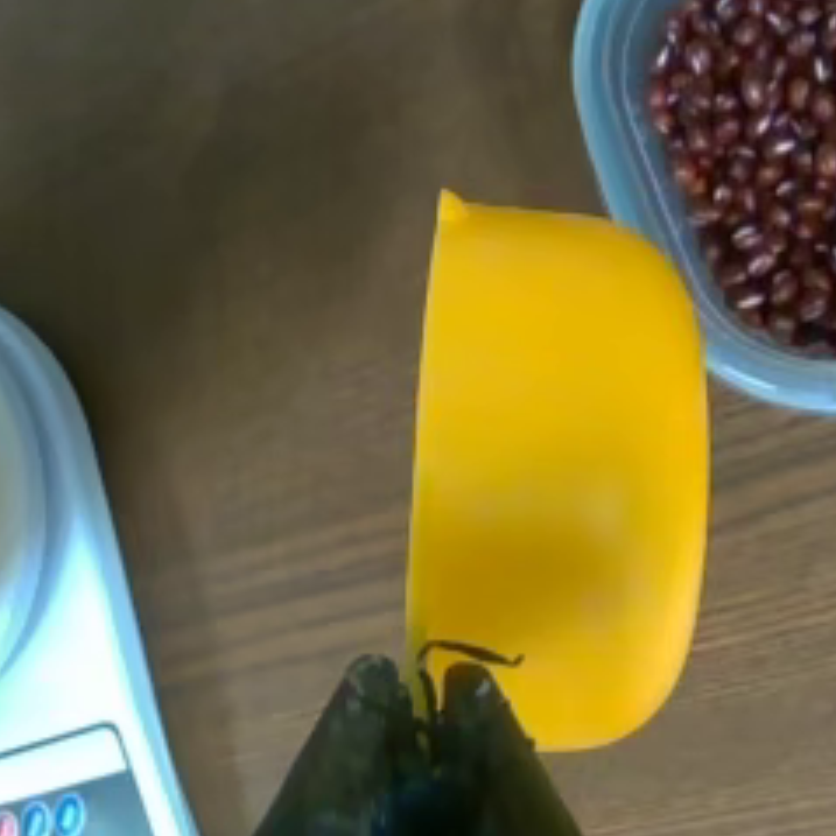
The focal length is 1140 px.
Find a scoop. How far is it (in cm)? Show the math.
Pixel: (561, 376)
Edges: (413, 466), (706, 485)
Apparent size = √((706 - 413)² + (485 - 466)²) = 294 px
True size ≈ 2.8 cm
Distance from the camera = focal length · true size / apparent size = 1140 · 2.8 / 294 = 10.9 cm
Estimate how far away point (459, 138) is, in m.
0.34
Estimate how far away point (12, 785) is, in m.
0.35
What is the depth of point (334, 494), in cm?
34.2
